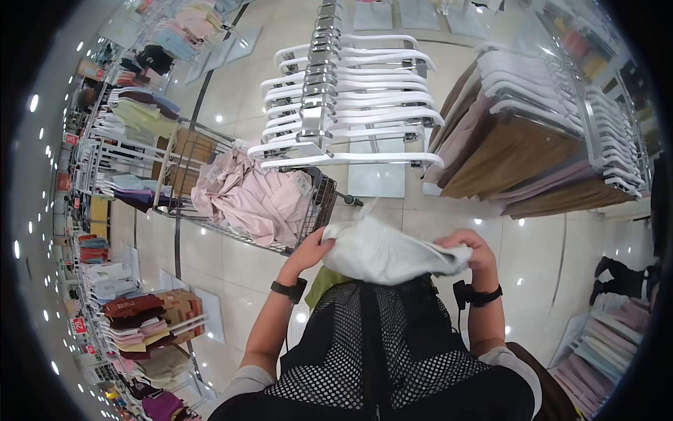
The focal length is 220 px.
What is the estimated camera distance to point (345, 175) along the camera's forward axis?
5.073ft

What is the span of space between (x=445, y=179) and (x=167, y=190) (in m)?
1.81

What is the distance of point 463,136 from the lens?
1.777 feet

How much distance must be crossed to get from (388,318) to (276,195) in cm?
66.8

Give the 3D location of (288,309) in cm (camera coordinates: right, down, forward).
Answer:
(-12.0, 23.7, 45.3)

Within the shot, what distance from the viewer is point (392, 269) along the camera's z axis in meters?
0.38

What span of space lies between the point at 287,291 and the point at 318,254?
0.12 metres

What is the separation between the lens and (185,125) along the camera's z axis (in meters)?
1.35

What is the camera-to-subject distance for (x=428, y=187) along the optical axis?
4.651ft

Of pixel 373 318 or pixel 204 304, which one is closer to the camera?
pixel 373 318

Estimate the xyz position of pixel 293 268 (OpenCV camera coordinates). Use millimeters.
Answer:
(-112, 146, 493)

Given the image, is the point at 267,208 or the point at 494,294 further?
the point at 267,208

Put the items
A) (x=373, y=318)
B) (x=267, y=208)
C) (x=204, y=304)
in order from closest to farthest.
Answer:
1. (x=373, y=318)
2. (x=267, y=208)
3. (x=204, y=304)

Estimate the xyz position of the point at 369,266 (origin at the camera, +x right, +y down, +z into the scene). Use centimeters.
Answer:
(6.0, 11.8, 41.8)

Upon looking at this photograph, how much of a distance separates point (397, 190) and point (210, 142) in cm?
120.4

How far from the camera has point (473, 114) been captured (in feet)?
1.38

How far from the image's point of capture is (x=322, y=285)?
2.143ft

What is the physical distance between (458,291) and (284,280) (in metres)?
0.41

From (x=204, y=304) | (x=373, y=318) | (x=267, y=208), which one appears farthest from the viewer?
(x=204, y=304)

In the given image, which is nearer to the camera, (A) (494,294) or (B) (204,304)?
(A) (494,294)

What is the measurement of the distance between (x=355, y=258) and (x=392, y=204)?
1.08 metres

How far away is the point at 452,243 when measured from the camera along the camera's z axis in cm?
31.0

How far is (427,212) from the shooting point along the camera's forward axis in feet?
5.07
